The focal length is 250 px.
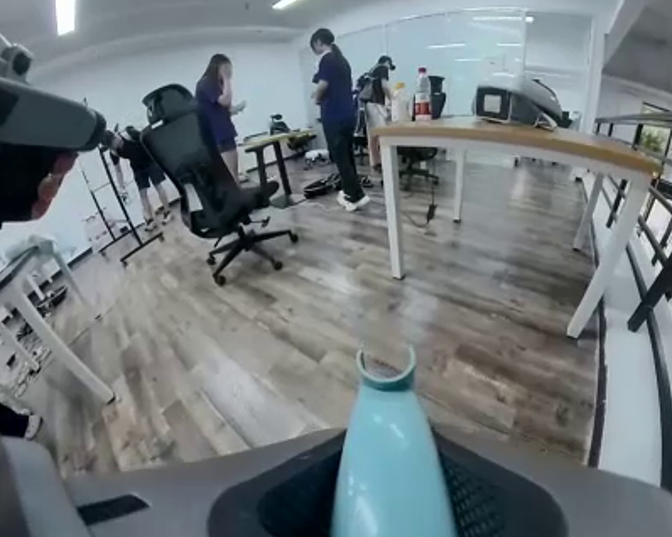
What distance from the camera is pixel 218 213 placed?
1467 millimetres

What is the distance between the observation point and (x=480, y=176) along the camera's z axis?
9.723ft

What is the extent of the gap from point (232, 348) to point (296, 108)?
19.868 ft

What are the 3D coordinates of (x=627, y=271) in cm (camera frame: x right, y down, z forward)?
(163.4, -5.4, 88.1)

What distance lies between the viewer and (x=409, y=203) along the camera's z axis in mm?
2351

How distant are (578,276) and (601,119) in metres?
3.06

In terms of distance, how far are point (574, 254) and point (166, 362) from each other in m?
2.55

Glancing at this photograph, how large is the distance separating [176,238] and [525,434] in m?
3.47

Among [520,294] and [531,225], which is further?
[531,225]

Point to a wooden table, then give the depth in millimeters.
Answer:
[514,144], 653 millimeters

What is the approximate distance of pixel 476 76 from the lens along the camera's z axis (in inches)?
120.83

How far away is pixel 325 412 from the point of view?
0.82 metres

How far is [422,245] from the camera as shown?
1.64 meters

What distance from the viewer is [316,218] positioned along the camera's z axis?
2383 millimetres

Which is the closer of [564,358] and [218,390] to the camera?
[564,358]

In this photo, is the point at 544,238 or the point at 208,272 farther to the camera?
the point at 208,272

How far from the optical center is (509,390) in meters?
0.69

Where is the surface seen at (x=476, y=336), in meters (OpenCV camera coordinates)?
(0.585, 0.281, 0.929)

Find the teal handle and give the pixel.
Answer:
(382, 509)
